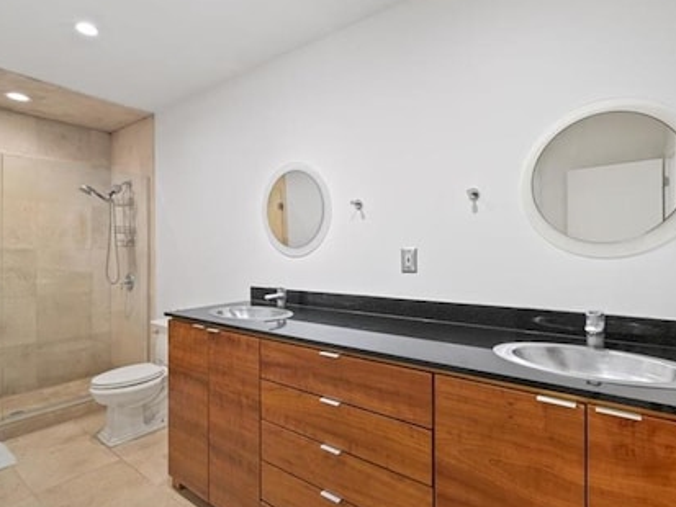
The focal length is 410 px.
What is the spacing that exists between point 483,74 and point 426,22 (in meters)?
0.42

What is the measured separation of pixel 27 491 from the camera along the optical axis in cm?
220

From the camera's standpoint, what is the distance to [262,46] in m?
2.39

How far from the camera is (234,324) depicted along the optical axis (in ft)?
5.98

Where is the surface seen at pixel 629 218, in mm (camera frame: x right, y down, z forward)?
(1049, -127, 1439)

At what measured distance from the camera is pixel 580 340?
1.47 m

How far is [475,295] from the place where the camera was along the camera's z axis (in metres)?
1.77

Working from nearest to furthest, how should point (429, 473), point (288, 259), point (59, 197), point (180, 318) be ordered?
point (429, 473)
point (180, 318)
point (288, 259)
point (59, 197)

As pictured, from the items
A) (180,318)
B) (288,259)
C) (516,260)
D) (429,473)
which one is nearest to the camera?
(429,473)

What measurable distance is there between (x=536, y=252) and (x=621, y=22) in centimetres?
88

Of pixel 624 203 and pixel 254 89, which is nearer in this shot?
pixel 624 203

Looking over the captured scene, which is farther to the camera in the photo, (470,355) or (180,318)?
(180,318)

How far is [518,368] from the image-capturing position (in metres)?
1.15

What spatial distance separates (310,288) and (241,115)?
1292 mm

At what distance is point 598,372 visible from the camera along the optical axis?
53.8 inches

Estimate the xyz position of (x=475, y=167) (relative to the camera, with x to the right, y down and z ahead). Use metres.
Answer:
(0.60, -0.37, 1.75)

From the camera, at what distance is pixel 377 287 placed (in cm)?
210

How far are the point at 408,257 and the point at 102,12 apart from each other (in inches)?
77.3

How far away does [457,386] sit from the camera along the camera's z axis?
1200mm

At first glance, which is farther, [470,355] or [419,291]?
[419,291]

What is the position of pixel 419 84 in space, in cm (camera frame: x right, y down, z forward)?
(39, -81, 192)

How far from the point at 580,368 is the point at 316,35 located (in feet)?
6.78

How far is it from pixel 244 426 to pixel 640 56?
209 centimetres
